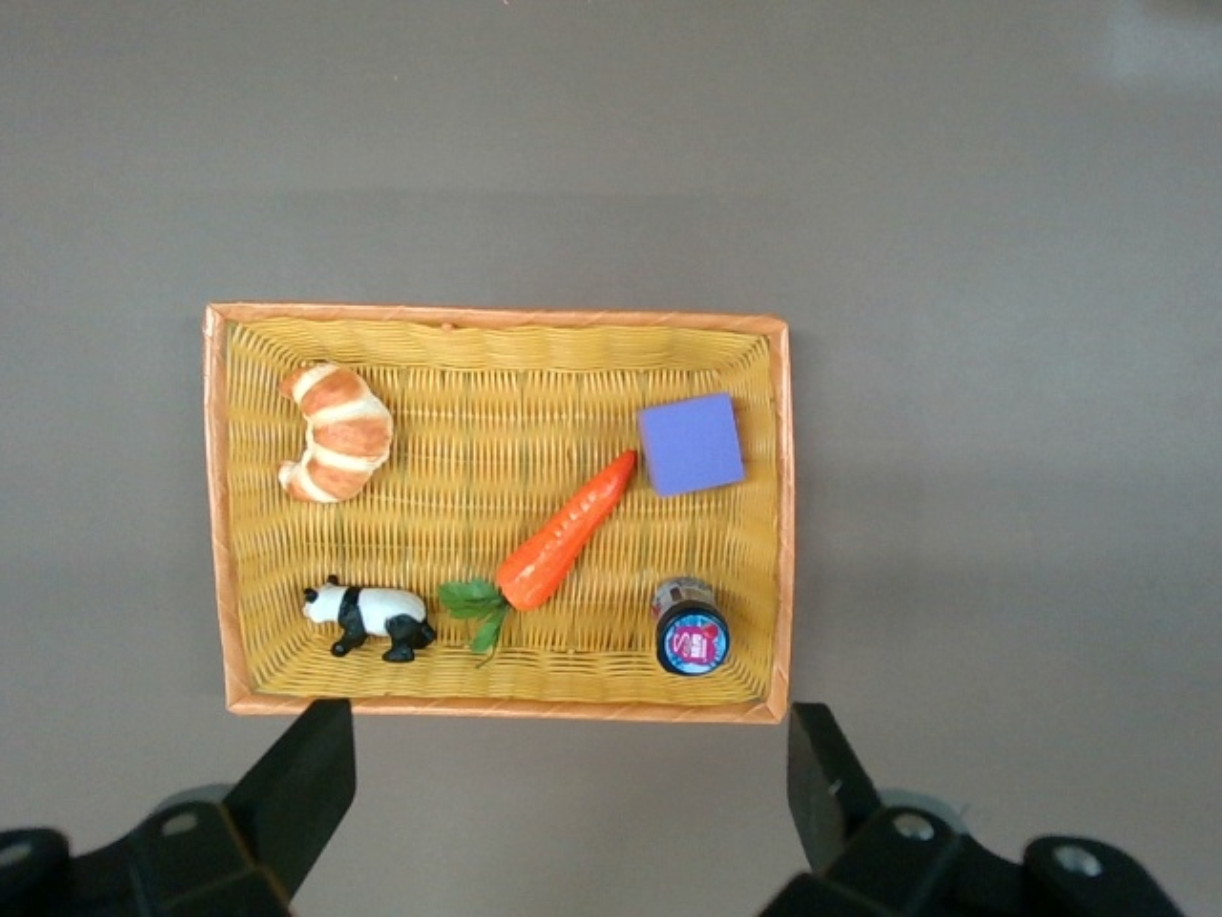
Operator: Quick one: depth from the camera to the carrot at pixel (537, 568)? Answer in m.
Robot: 0.530
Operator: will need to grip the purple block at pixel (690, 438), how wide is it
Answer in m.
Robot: 0.062
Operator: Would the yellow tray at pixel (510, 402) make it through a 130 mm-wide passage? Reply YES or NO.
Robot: NO
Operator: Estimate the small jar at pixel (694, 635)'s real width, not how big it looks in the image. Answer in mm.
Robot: 44
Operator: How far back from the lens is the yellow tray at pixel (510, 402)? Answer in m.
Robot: 0.558
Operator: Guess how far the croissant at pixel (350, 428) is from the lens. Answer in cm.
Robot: 50.7
